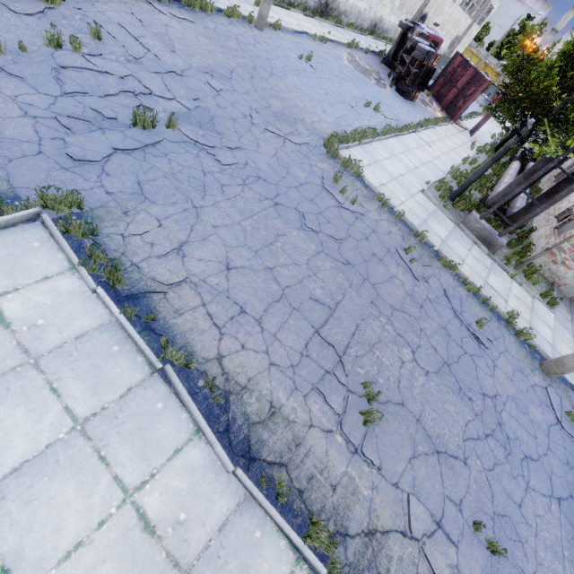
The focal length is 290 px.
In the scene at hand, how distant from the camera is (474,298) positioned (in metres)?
9.12

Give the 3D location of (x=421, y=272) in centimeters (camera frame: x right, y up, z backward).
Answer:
(402, 44, -855)

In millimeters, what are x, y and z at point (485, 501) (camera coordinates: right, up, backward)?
(3626, -3921, -5238)

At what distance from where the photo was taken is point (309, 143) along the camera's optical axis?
985cm

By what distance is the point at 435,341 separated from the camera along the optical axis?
7.09m

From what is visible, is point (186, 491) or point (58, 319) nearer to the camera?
point (186, 491)

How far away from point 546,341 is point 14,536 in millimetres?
13346

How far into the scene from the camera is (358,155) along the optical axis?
36.5ft

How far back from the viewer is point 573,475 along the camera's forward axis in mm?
6664

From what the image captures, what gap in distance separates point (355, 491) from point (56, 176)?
7111mm

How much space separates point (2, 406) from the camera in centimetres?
316

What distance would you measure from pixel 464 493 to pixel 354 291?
4.26 meters

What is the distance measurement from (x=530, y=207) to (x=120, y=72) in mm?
14024

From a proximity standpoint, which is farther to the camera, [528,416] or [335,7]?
[335,7]

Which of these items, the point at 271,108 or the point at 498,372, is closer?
the point at 498,372

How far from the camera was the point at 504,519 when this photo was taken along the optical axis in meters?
5.21

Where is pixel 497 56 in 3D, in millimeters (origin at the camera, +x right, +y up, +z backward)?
(46350, 50896, -63250)

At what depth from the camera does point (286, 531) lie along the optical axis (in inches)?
140

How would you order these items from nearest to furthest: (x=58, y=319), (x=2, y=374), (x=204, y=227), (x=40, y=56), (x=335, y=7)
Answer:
(x=2, y=374)
(x=58, y=319)
(x=204, y=227)
(x=40, y=56)
(x=335, y=7)

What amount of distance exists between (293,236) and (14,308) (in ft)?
16.6

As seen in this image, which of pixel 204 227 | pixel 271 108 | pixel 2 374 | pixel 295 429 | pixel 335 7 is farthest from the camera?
pixel 335 7

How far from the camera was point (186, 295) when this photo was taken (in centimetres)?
484

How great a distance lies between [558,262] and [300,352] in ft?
45.7
